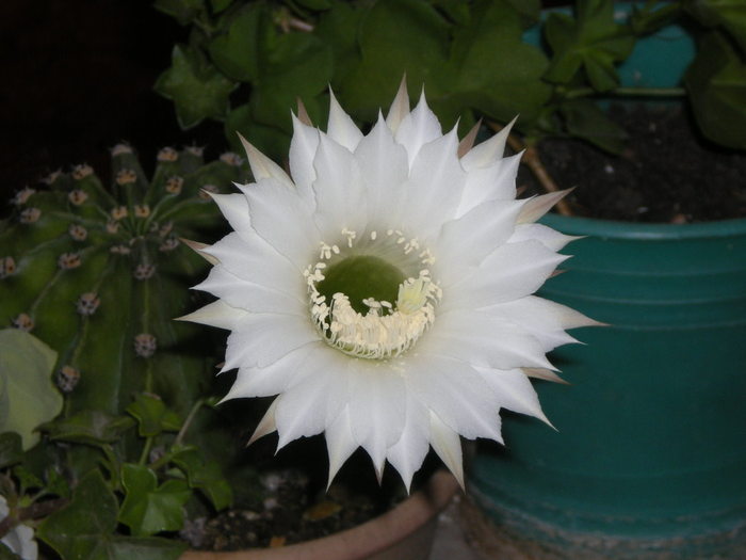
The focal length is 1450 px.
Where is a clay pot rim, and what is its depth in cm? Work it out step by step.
Position in the image: (356, 536)
Edge pixels: (179, 559), (458, 486)
Size in the image = sqrt((458 - 179)^2 + (559 - 486)^2) = 288 px
Physical size: about 9.5 cm
Distance from the camera = focal length * physical size / size in the image = 1450 * 9.5 / 288 = 47.8 cm
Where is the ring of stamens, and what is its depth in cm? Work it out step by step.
Position in the image: (378, 315)
Edge pixels: (322, 334), (432, 256)
Size in the image = sqrt((432 - 322)^2 + (334 - 256)^2) = 135 px
Physical size: about 3.7 cm
Distance from the camera = focal length * physical size / size in the image = 1450 * 3.7 / 135 = 39.7 cm
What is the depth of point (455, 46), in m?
0.47
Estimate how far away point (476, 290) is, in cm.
38.1
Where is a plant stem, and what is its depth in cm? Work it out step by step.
Position in the image: (629, 92)
Edge pixels: (565, 94), (685, 92)
Size in the image = sqrt((685 - 565)^2 + (94 - 92)^2) = 120 px
Physical size: about 4.3 cm
Distance from the camera = focal length * physical size / size in the image = 1450 * 4.3 / 120 = 52.0 cm
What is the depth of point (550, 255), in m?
0.37
